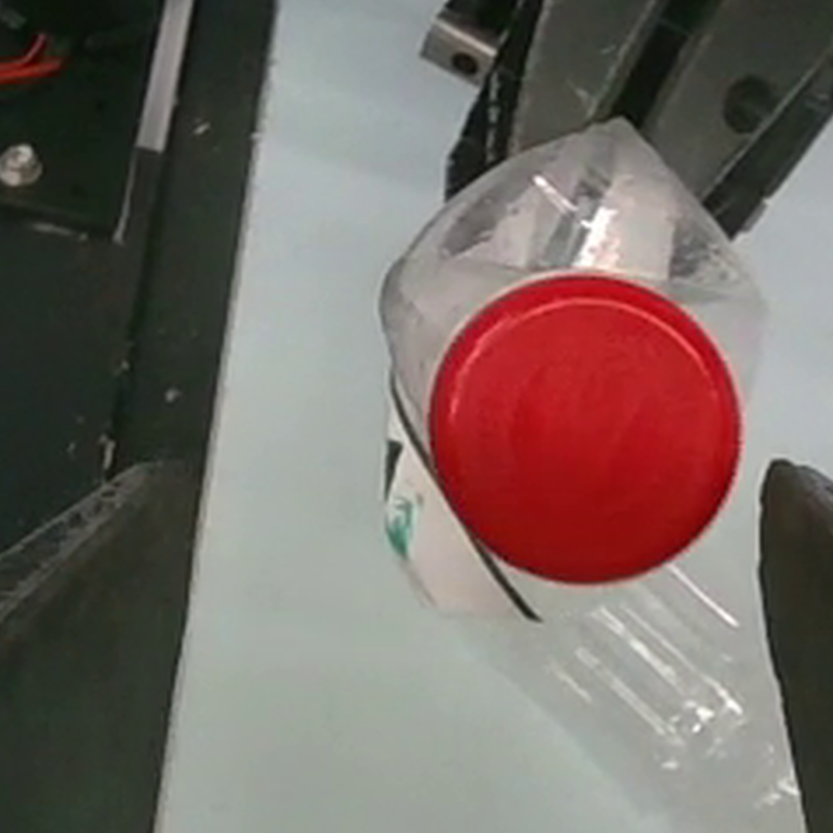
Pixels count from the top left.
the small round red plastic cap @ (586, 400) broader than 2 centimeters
yes
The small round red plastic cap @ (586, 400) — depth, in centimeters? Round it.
14 centimeters
